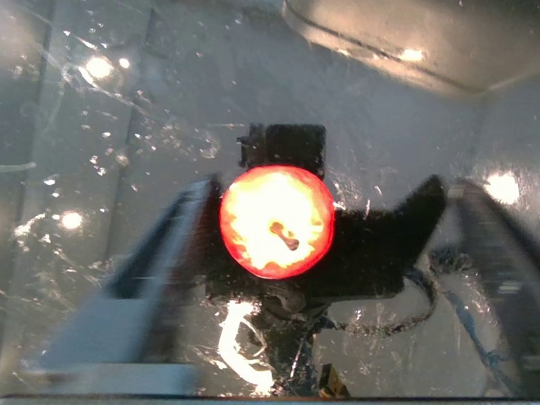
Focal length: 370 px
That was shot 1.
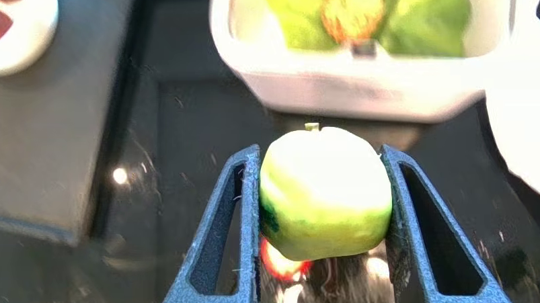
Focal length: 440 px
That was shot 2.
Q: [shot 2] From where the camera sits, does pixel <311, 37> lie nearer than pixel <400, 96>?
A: Nope
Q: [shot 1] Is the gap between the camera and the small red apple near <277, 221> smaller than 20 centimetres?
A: Yep
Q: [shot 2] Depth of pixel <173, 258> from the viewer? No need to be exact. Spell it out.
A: Thirty-three centimetres
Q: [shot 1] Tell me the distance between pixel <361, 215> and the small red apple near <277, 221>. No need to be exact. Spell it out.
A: Four centimetres
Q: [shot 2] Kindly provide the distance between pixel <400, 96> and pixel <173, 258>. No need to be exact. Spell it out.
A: Twenty centimetres
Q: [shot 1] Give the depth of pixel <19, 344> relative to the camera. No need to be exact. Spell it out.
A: Fourteen centimetres
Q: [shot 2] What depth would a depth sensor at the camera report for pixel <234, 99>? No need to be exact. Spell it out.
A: Thirty-four centimetres
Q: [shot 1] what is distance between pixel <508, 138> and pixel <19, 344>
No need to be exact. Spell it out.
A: Nineteen centimetres
